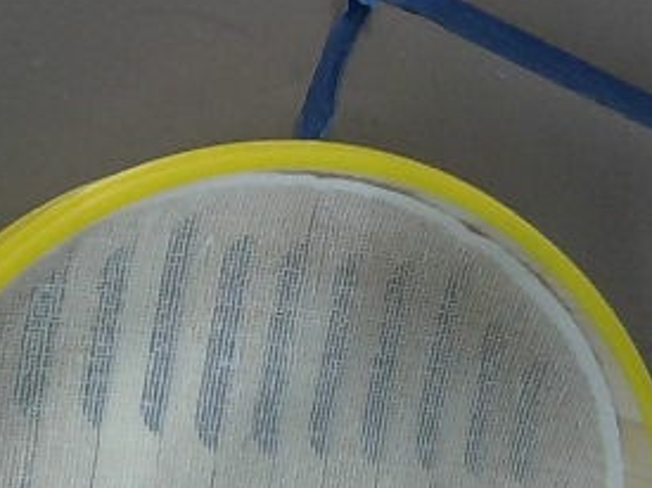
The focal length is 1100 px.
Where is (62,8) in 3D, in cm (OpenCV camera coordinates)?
(-7.1, -6.3, 29.9)

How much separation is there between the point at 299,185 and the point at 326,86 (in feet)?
0.204

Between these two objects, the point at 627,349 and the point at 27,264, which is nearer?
the point at 27,264

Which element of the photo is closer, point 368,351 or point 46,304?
point 46,304

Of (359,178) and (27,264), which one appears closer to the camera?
(27,264)

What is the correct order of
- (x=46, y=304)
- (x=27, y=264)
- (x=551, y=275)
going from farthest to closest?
(x=551, y=275)
(x=46, y=304)
(x=27, y=264)

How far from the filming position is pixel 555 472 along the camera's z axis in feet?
0.992

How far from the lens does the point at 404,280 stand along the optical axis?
29.1 cm

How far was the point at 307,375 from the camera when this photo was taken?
0.955 ft

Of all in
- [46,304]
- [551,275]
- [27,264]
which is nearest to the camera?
[27,264]

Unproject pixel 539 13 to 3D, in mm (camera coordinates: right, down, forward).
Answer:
(64, -69, 349)

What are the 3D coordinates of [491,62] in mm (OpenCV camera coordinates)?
(49, -54, 344)

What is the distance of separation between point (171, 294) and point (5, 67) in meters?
0.077

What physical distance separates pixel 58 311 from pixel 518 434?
0.129 metres

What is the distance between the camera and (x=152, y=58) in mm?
307

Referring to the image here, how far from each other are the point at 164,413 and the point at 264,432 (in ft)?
0.091

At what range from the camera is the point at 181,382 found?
0.917 ft

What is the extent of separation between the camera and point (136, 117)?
30.5cm

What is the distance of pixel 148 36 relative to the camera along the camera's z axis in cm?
30.7

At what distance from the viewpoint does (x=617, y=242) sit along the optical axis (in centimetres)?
35.9

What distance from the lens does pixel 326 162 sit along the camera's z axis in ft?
0.868
